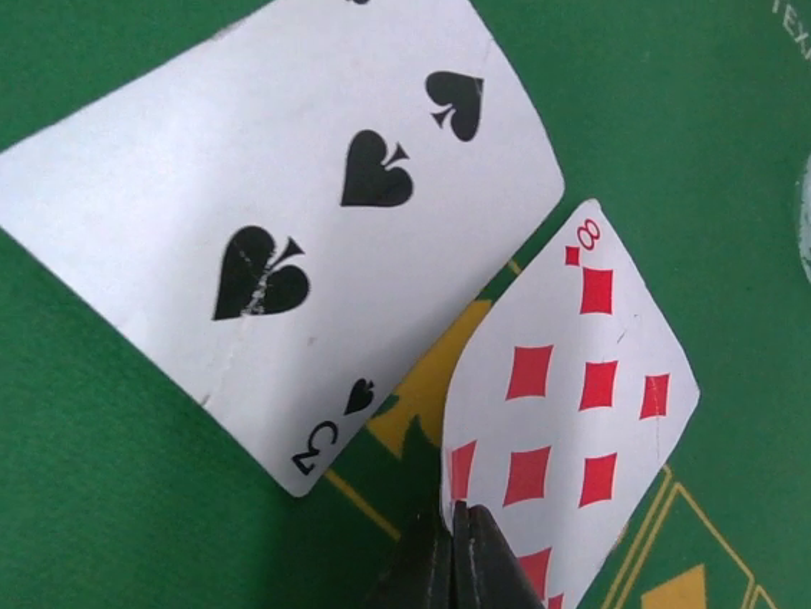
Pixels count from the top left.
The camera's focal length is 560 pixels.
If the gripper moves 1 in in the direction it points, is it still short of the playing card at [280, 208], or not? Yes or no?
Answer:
no
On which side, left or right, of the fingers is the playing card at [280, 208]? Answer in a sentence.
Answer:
The lateral correction needed for the playing card at [280, 208] is to the left.
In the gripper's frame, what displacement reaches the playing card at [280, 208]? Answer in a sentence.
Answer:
In the gripper's frame, the offset from the fingertips to the playing card at [280, 208] is 1.1 in to the left, 2.1 in up and 0.6 in forward.
